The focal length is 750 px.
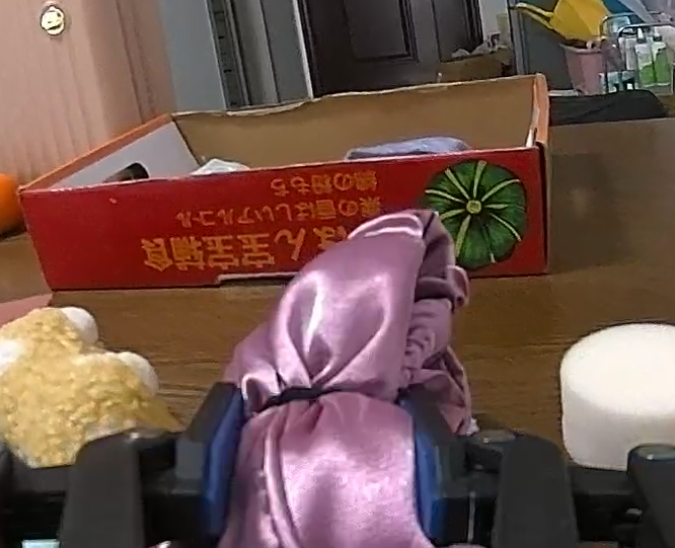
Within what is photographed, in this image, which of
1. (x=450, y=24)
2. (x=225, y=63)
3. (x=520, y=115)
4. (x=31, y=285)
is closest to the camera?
(x=31, y=285)

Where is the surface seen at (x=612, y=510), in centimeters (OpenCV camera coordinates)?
(3.6, 3.1, 9.0)

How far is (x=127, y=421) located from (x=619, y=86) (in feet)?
7.04

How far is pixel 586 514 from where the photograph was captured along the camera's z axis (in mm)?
91

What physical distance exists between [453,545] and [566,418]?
16.1 cm

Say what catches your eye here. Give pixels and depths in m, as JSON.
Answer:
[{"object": "white foam cylinder", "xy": [644, 388], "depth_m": 0.231}, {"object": "pink satin scrunchie", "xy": [353, 385], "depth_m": 0.138}]

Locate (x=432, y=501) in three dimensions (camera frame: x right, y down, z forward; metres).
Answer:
(0.013, 0.032, 0.101)

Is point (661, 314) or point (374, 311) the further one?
point (661, 314)

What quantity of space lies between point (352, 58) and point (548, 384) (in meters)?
4.86

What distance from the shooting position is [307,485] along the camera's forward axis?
10.9 cm

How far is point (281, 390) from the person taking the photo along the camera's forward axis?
13.9cm

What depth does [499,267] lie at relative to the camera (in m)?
0.40

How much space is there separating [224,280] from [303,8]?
472.7 centimetres

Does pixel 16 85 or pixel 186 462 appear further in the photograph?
pixel 16 85

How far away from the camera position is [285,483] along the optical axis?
0.361ft

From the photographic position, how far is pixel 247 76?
4072 millimetres

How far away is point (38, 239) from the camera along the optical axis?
47.2cm

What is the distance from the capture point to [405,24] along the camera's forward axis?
474.7 centimetres
